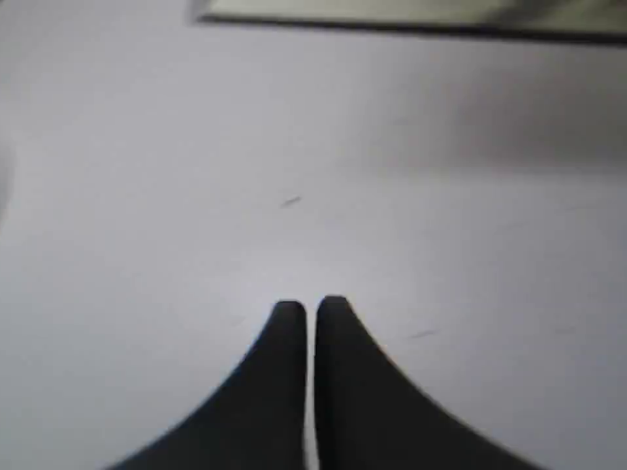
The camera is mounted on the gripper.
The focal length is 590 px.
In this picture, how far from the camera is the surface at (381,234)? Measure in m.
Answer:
The depth is 0.244 m.
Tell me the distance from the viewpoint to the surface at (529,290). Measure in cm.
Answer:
It's about 21.9 cm away.
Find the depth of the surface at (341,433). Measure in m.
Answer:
Close to 0.071 m.
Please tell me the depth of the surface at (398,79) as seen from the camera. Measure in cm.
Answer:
I'd estimate 26.4 cm.
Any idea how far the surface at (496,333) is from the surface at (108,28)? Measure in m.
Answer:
My estimate is 0.292 m.
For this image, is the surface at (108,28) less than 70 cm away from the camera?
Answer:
Yes.
